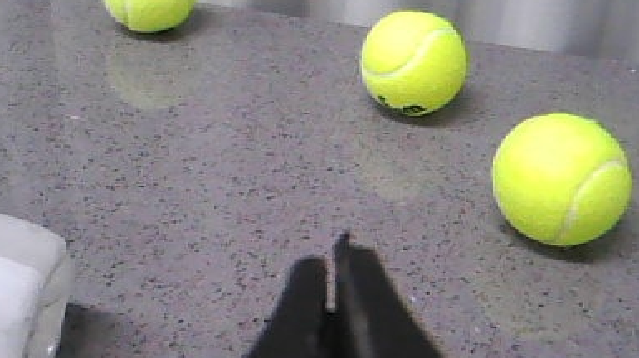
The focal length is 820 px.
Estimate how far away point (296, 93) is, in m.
0.545
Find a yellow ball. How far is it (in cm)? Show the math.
Position in the image: (561, 168)
Edges: (493, 179), (631, 179)
Apparent span = 631 − 493 = 138 px
Actual span ≈ 6.5 cm
Depth = focal length × actual span ÷ apparent span = 820 × 6.5 ÷ 138 = 38.6 cm
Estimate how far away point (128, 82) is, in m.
0.541
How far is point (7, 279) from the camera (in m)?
0.283
